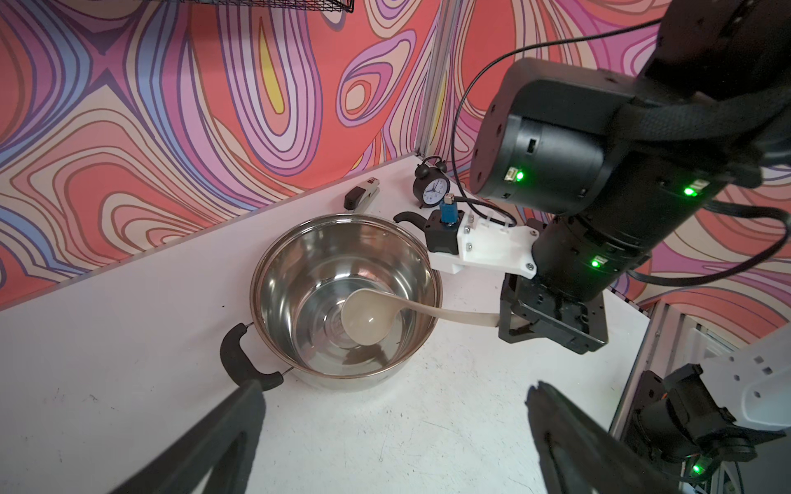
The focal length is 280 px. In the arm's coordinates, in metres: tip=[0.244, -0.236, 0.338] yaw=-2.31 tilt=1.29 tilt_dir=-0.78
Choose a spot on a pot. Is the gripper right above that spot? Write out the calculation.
Pot: at (333, 249)
Going straight down, the gripper lands: below the image
Gap right in the image ≈ -0.076 m
Gap up in the image ≈ 0.309 m
Image right, in the arm's axes = (cos(yaw), sin(yaw)) = (cos(-2.31), sin(-2.31)) = (-0.674, -0.739)
Image up, in the arm's axes = (-sin(yaw), cos(yaw)) = (0.739, -0.674)
Move = gap right × image right + gap up × image up = -0.076 × (-0.674, -0.739) + 0.309 × (0.739, -0.674) = (0.280, -0.152) m
New position = tip + move = (0.244, -0.236) + (0.280, -0.152) = (0.524, -0.388) m
Length of the move = √(0.280² + (-0.152)²) = 0.319 m
Lined up (within 0.02 m)? 0.319 ≥ 0.02, so no
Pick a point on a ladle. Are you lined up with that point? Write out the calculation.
Ladle: at (370, 318)
Going straight down, the gripper lands: below the image
Gap right in the image ≈ -0.004 m
Gap up in the image ≈ 0.184 m
Image right, in the arm's axes = (cos(yaw), sin(yaw)) = (cos(-2.31), sin(-2.31)) = (-0.674, -0.739)
Image up, in the arm's axes = (-sin(yaw), cos(yaw)) = (0.739, -0.674)
Move = gap right × image right + gap up × image up = -0.004 × (-0.674, -0.739) + 0.184 × (0.739, -0.674) = (0.139, -0.121) m
New position = tip + move = (0.244, -0.236) + (0.139, -0.121) = (0.383, -0.357) m
Length of the move = √(0.139² + (-0.121)²) = 0.184 m
Lined up (within 0.02 m)? 0.184 ≥ 0.02, so no
